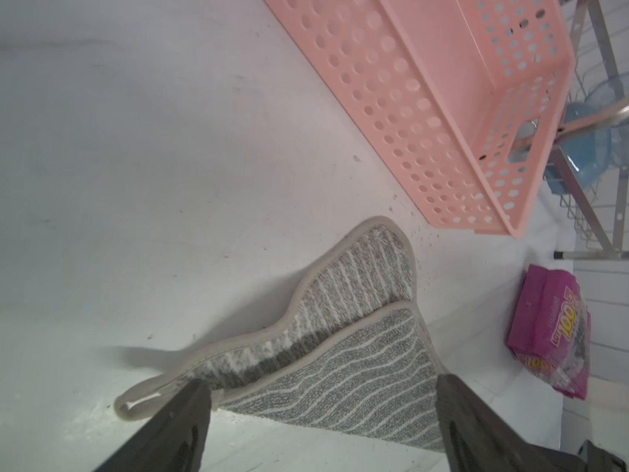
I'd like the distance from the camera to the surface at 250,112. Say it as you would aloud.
Eighteen centimetres
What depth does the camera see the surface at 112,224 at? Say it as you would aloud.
Fourteen centimetres
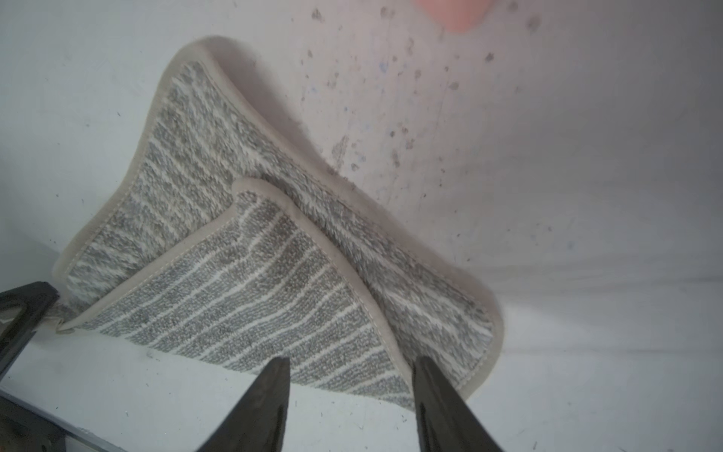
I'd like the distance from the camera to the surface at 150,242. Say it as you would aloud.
Sixteen centimetres
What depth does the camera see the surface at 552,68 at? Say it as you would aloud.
Eleven centimetres
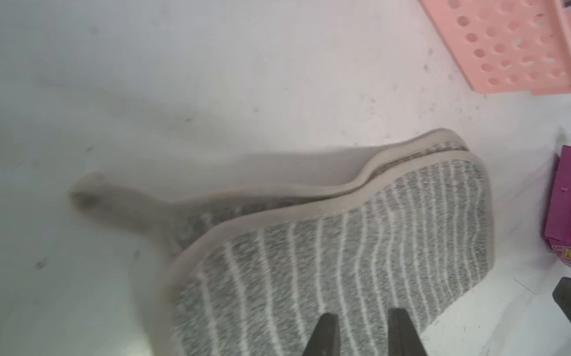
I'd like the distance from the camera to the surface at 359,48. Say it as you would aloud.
Sixteen centimetres
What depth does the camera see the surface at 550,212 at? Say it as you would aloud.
Thirty-two centimetres
